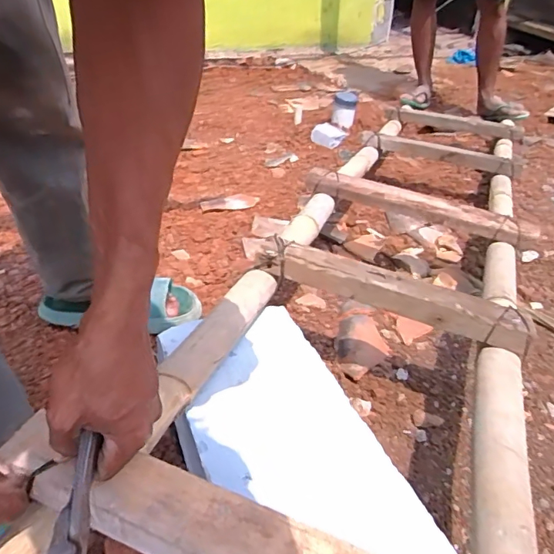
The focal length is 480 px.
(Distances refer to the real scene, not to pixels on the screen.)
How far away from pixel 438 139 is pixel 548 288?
3.000ft

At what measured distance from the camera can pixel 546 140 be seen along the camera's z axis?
1880mm

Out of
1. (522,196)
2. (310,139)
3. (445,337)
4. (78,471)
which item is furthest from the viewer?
(310,139)

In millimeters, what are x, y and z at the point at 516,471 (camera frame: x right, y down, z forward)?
(242, 196, 481)

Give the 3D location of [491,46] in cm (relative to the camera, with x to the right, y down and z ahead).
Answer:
(80.8, -86.9, 179.8)

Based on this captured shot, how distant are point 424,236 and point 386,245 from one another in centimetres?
11.1

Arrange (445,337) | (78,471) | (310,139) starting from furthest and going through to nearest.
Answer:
(310,139), (445,337), (78,471)

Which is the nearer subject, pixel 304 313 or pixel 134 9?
pixel 134 9

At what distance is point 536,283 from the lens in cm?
113.6

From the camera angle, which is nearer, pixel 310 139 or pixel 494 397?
pixel 494 397

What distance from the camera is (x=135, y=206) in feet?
1.00

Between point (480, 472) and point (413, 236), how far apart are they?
2.739 feet

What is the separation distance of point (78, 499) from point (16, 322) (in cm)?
67.6

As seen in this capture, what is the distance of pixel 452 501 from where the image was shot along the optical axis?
0.66 m

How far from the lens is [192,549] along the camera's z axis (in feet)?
1.11

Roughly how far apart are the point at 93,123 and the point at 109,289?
0.11 metres

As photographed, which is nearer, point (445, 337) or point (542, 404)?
point (542, 404)

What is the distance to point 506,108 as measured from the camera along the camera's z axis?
1.90 metres

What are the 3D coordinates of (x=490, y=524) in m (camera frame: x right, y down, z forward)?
(0.190, 0.220, 0.425)

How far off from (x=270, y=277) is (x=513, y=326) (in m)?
0.35

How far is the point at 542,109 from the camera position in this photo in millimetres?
2089

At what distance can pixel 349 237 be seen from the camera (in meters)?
1.25

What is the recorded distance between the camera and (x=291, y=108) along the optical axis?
81.46 inches
